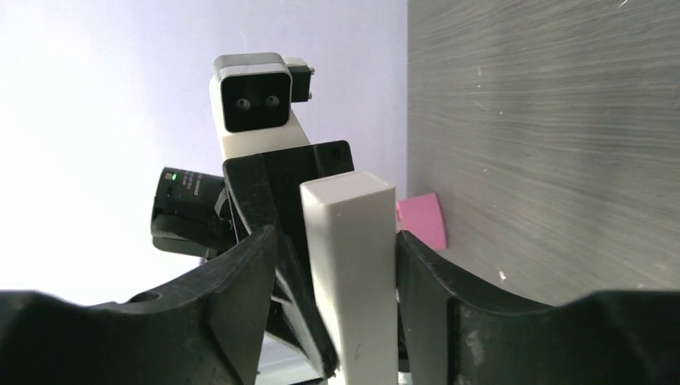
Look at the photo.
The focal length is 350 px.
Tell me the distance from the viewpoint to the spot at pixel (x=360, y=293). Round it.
13 centimeters or so.
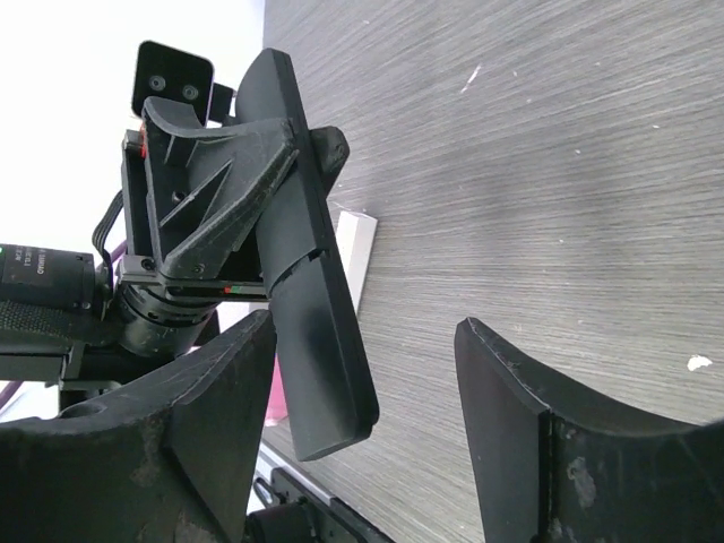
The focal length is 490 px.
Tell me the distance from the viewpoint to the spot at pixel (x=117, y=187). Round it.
69 centimeters or so.
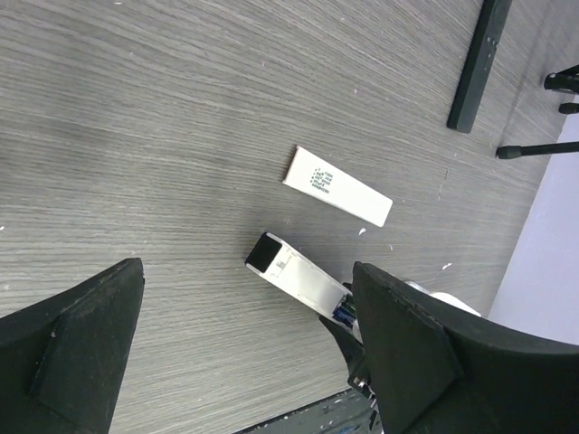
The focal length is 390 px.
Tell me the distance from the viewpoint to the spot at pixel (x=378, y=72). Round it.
32 centimeters or so.
